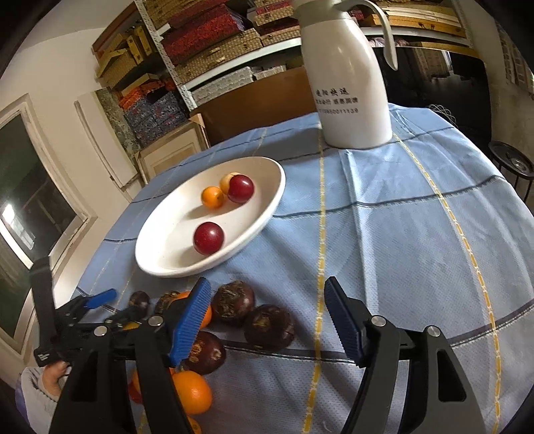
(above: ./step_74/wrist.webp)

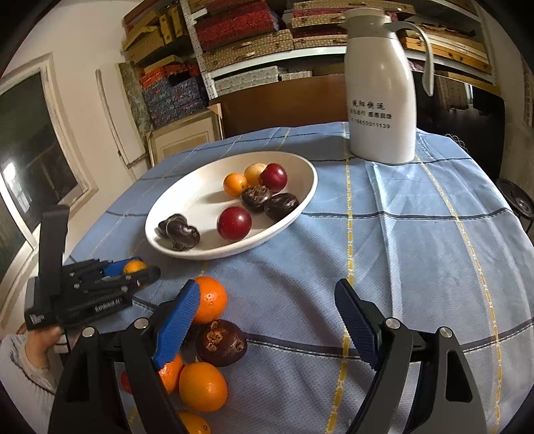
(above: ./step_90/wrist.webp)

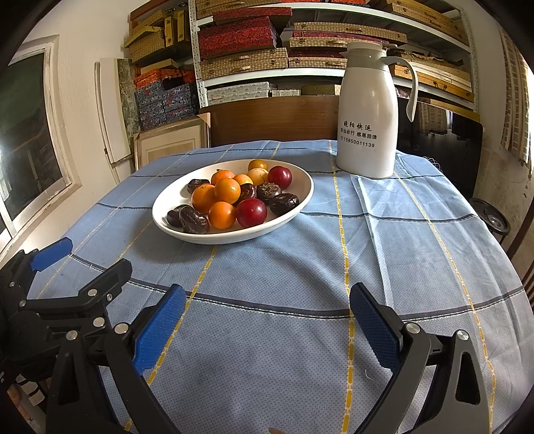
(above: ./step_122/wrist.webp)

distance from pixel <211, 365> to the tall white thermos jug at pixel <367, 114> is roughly 44.4 cm
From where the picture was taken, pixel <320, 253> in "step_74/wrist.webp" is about 19.7 cm away.
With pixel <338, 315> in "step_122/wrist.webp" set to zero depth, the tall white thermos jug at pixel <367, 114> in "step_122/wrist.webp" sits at 15.2 cm.
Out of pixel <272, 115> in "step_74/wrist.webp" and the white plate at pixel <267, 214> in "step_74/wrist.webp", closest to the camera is the white plate at pixel <267, 214> in "step_74/wrist.webp".
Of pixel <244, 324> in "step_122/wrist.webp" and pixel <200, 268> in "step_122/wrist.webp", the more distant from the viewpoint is pixel <200, 268> in "step_122/wrist.webp".
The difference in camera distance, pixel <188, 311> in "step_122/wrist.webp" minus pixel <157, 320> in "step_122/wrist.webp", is 10.5 cm.
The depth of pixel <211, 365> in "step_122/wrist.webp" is 13.6 cm.
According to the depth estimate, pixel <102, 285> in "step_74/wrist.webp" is 30.9 cm from the camera.
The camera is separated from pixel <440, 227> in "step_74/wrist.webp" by 15.5 cm.
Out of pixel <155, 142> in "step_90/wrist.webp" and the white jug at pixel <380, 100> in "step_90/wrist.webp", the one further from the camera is pixel <155, 142> in "step_90/wrist.webp".
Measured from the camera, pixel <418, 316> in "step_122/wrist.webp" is 14.3 cm away.
